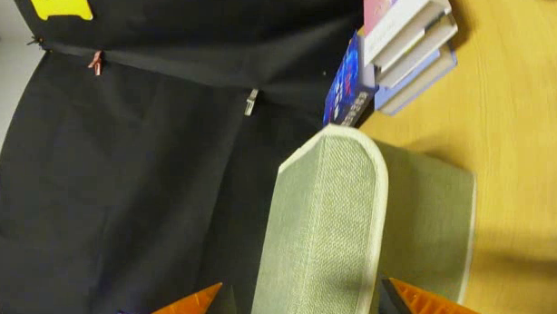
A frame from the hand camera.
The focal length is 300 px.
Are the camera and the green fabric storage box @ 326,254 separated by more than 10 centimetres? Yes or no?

Yes

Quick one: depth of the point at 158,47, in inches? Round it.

40 inches

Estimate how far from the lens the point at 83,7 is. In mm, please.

781 millimetres

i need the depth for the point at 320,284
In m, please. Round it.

0.19 metres

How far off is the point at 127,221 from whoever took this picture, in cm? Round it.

95 centimetres

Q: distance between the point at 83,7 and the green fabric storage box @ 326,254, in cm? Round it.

120 centimetres

